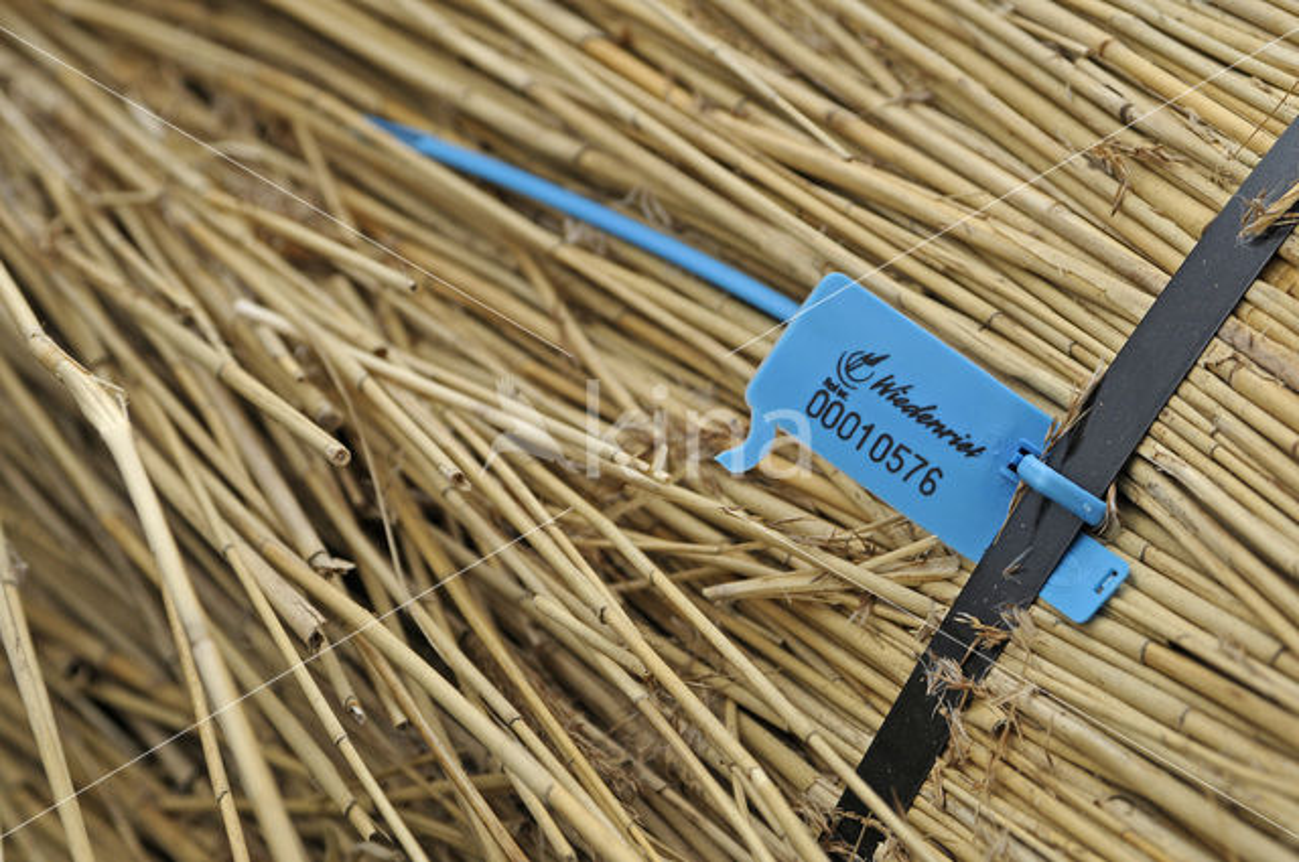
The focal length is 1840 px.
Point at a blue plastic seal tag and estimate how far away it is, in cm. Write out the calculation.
Position in the image: (896, 416)
Opposite edges: (778, 343), (1123, 566)
Apparent size = sqrt((1123 - 778)^2 + (566 - 343)^2) = 411 px
Real size ≈ 7.2 cm
Depth = focal length * real size / apparent size = 1840 * 7.2 / 411 = 32.2 cm
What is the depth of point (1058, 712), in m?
0.306
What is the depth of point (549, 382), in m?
0.367
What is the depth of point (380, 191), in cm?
40.0
